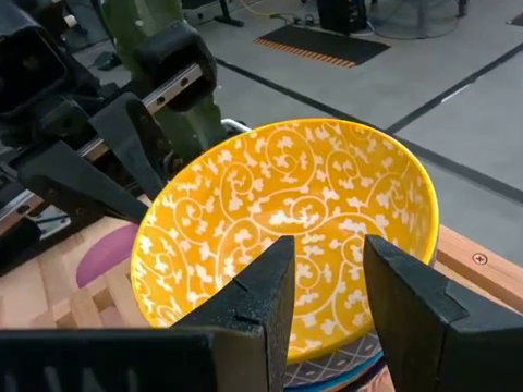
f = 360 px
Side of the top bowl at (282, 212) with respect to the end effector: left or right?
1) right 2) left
2)
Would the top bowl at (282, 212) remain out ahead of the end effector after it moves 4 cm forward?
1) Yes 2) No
1)
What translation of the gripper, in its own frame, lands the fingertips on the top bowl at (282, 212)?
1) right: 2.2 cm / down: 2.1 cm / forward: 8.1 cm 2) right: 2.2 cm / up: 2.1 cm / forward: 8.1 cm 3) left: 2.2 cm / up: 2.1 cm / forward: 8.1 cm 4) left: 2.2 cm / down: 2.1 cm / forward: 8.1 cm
4)
